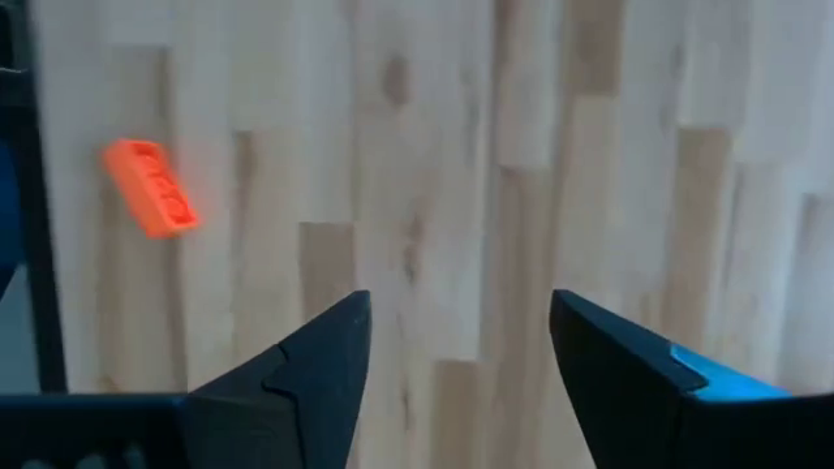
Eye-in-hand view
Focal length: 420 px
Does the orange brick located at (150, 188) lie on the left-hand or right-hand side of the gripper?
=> left
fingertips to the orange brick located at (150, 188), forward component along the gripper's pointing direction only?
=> 16.9 centimetres
